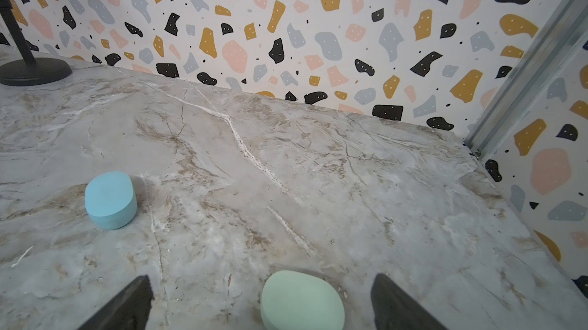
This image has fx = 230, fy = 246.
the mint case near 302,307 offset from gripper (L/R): right: 1.1 in
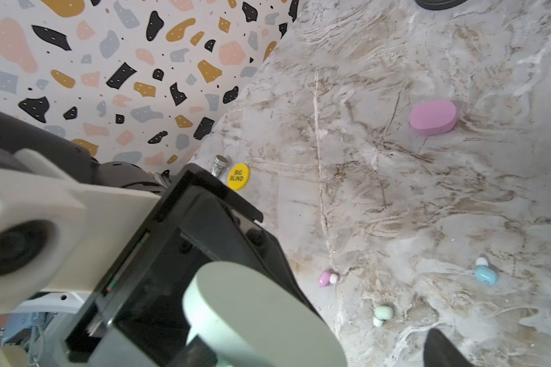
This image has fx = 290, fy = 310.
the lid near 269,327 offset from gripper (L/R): left: 0.6 in
